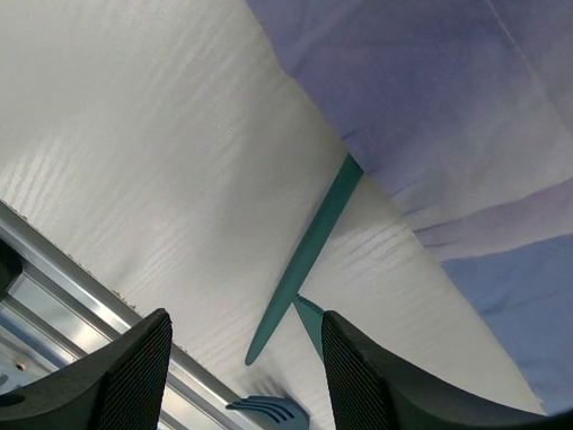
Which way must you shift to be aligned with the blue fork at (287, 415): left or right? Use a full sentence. With the gripper as reference, the blue fork at (287, 415) sits to the right.
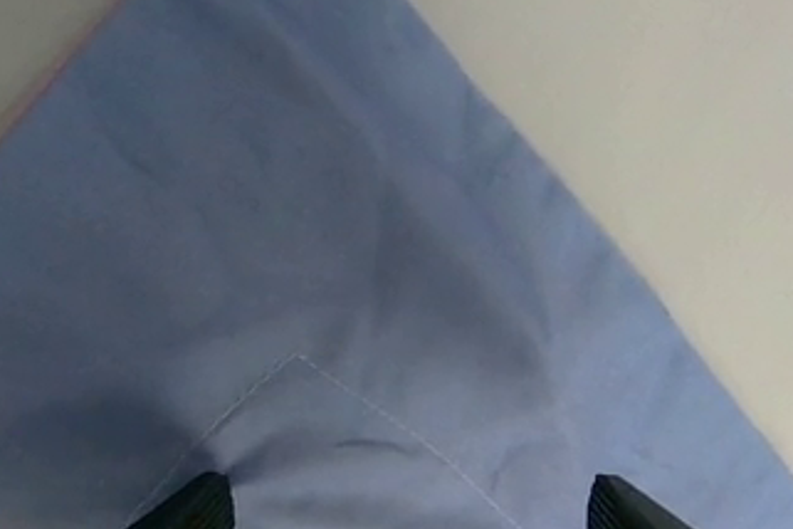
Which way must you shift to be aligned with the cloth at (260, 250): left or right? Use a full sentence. With the gripper as reference, the cloth at (260, 250) sits to the left.
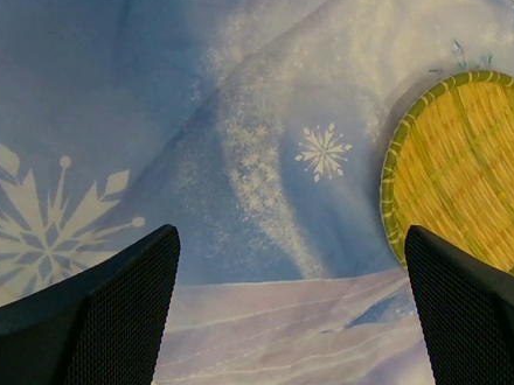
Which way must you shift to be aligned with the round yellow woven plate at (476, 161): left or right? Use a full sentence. With the gripper as reference, the round yellow woven plate at (476, 161) sits to the right.
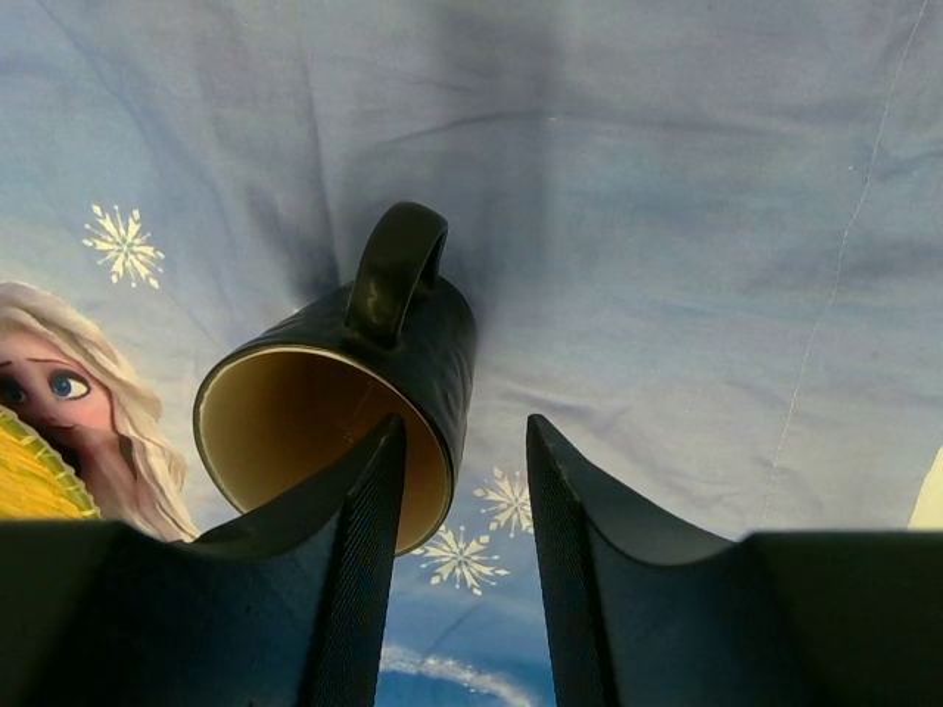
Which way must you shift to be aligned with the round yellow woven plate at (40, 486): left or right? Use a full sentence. With the gripper as reference, the round yellow woven plate at (40, 486) sits to the left.
